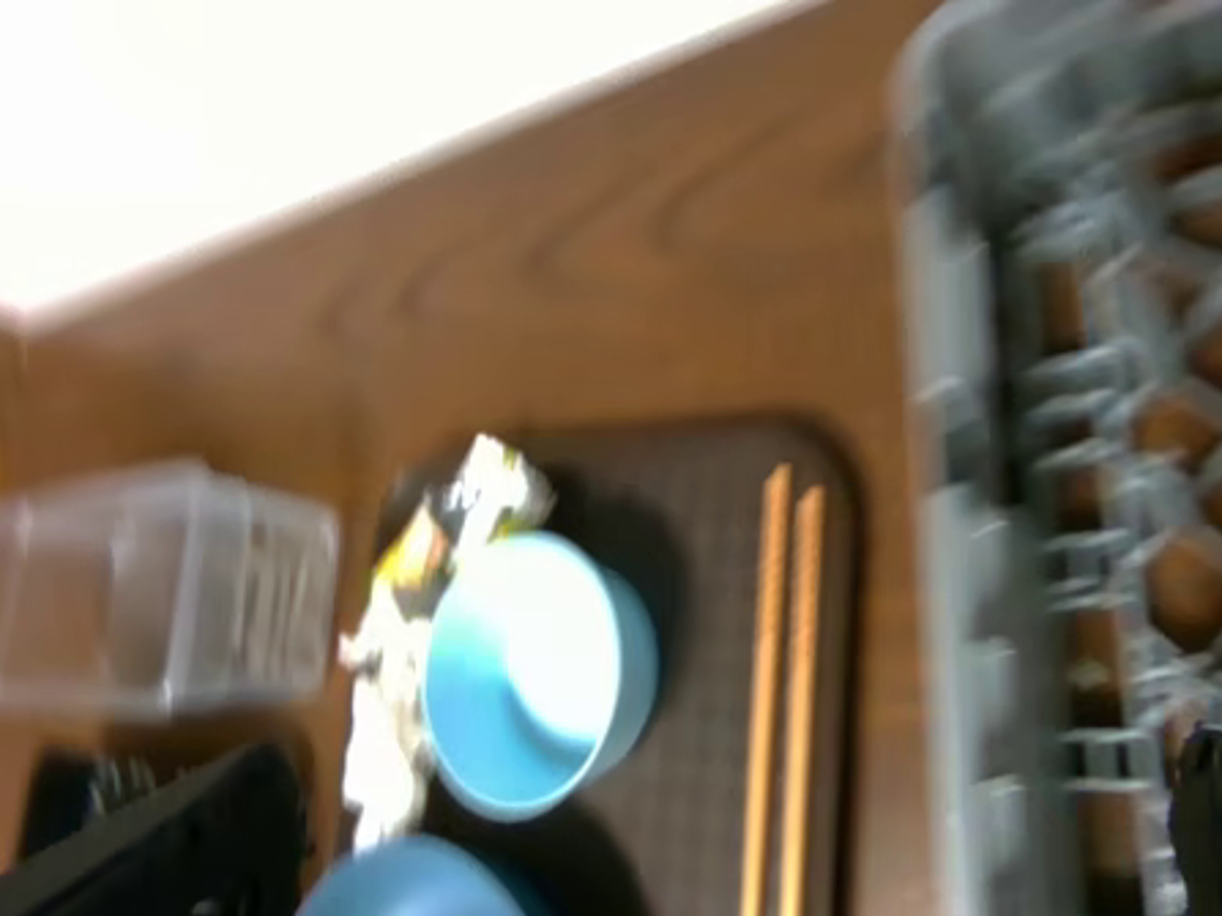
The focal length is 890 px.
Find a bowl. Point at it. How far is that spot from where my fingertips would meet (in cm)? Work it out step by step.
Where the fingertips would meet: at (717, 814), depth ≈ 9.5 cm
Bowl: at (542, 671), depth ≈ 44.4 cm
Forward = object depth - fingertip depth = 44.4 - 9.5 = 34.9 cm
Right of the fingertips ≈ -8.8 cm
Down from the fingertips ≈ 5.7 cm
Distance = √(forward² + right² + down²) = √(34.9² + (-8.8)² + 5.7²) = 36.4 cm
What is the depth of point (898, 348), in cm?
38.1
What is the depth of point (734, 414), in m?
0.421
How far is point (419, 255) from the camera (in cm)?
57.8
